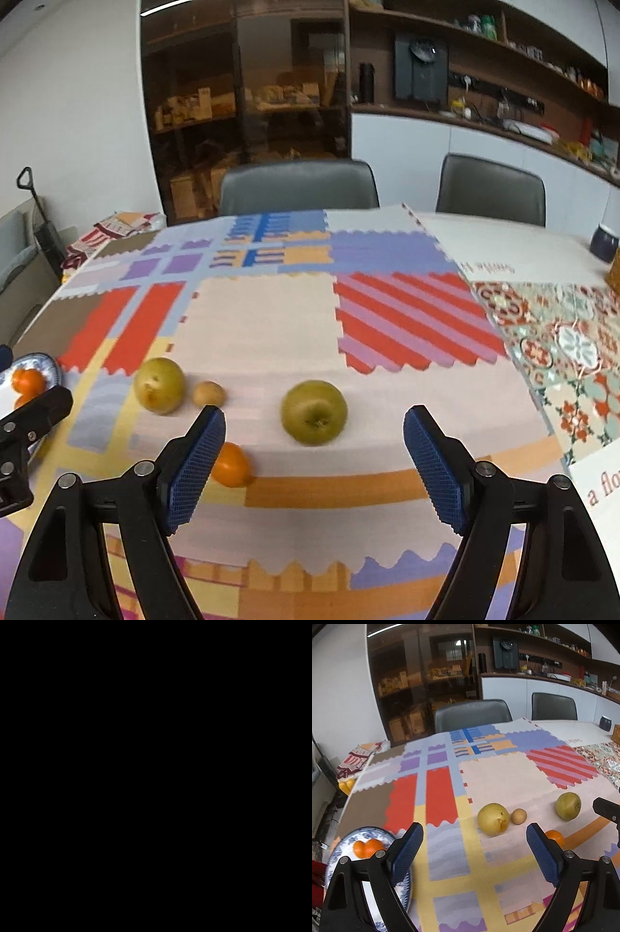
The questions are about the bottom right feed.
Looking at this photo, what's the depth of the green pear located at (568, 806)? Use inches.

7.8

Give me the width of the small brown fruit located at (519, 816), please. Use inches.

1.1

Could you tell me how far apart the small brown fruit located at (519, 816) and the green pear located at (568, 806) really are? Use inches.

3.3

